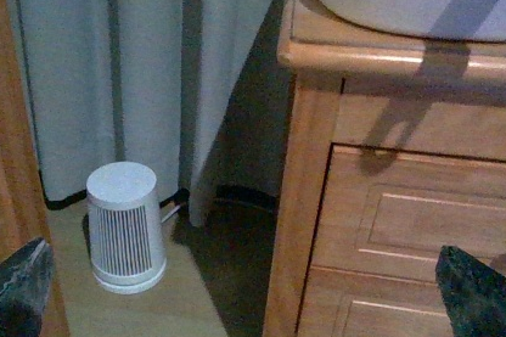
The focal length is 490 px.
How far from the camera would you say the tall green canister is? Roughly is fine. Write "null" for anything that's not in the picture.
null
Looking at the small white ribbed canister, how wide is it? Roughly is fine. Write "null" for anything that's not in the picture.
A grasp on the small white ribbed canister requires a jaw opening of about 12 cm.
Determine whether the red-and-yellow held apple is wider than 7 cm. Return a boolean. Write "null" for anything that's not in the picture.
null
